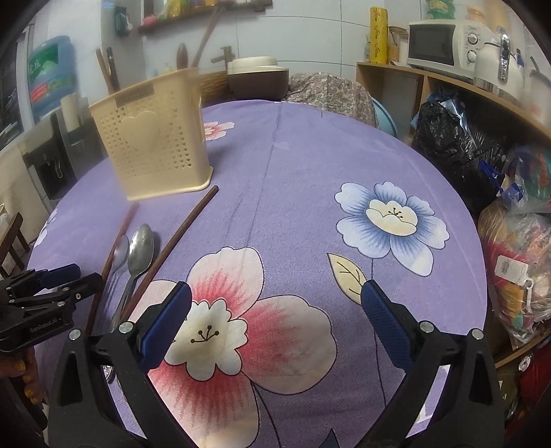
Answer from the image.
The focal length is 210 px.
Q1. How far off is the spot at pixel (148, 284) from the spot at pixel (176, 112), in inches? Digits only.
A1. 6.9

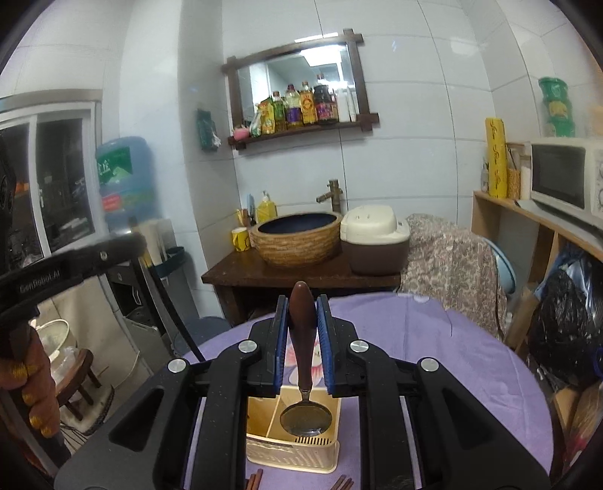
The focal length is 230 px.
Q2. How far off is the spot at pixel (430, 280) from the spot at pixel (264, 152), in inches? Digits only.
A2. 38.6

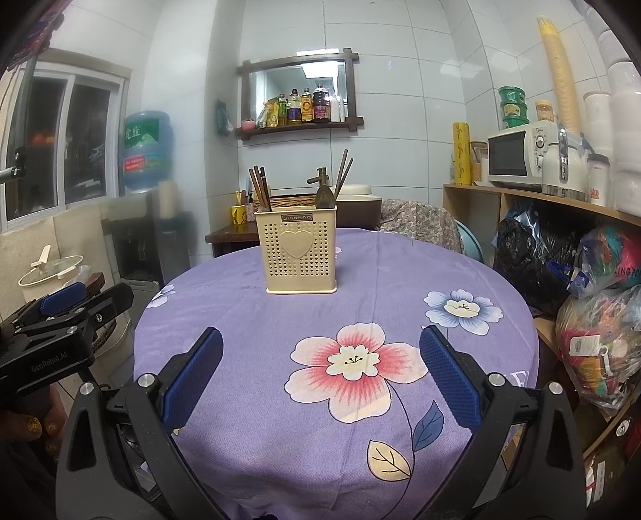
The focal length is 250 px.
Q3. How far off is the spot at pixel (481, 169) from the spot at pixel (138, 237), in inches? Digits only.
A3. 67.2

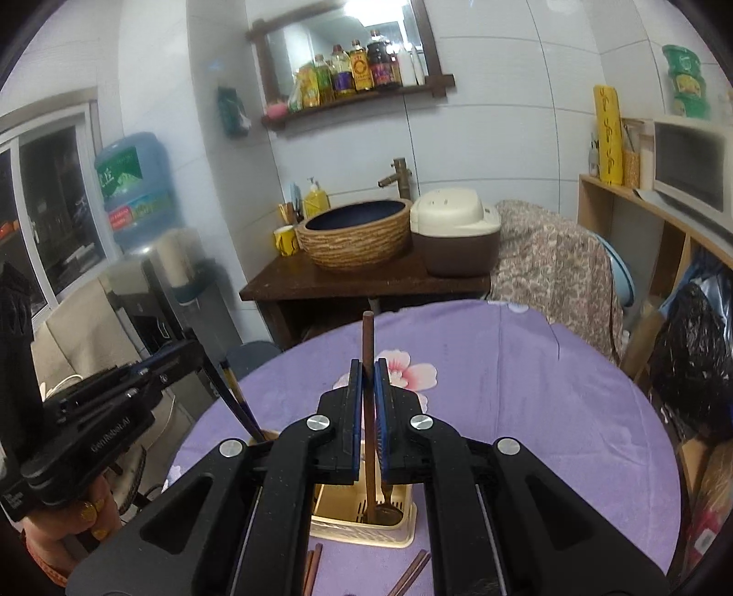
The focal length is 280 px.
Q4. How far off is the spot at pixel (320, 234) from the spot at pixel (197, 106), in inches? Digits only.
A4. 24.3

